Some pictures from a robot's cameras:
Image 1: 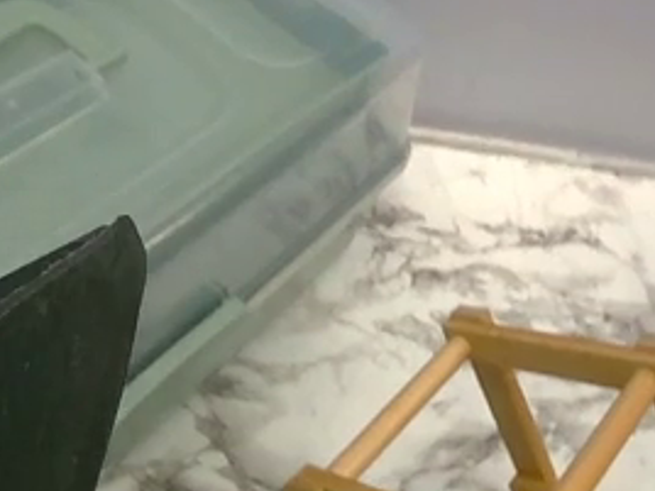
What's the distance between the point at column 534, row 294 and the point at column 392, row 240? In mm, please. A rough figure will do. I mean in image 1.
I'd say 111mm.

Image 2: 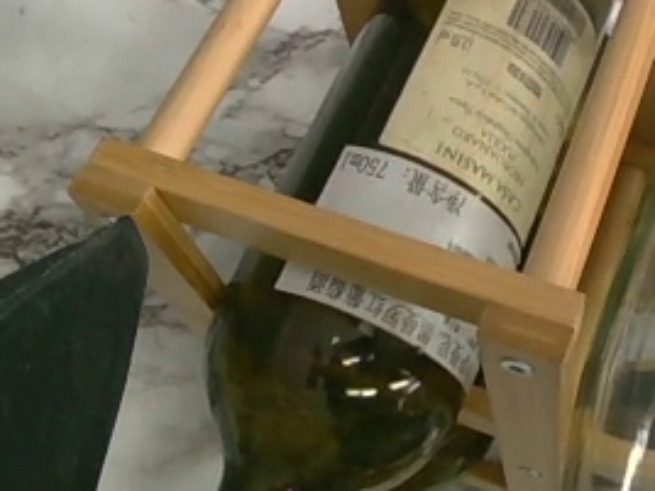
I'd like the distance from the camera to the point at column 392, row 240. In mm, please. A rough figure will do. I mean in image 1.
697mm.

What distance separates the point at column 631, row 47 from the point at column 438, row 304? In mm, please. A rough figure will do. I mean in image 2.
Estimated: 83mm.

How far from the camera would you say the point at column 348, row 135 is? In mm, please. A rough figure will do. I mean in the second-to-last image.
It's roughly 506mm from the lens.

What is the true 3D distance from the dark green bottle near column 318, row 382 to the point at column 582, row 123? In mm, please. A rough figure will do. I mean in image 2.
Estimated: 93mm.

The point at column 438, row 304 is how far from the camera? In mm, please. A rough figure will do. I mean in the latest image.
222mm from the camera.

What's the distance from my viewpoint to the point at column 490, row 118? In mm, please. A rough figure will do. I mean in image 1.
The point at column 490, row 118 sits about 761mm away.

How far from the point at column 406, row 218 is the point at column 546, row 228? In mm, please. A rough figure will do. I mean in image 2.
Just about 44mm.

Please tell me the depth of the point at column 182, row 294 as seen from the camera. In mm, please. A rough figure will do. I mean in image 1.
The camera is 455mm from the point at column 182, row 294.

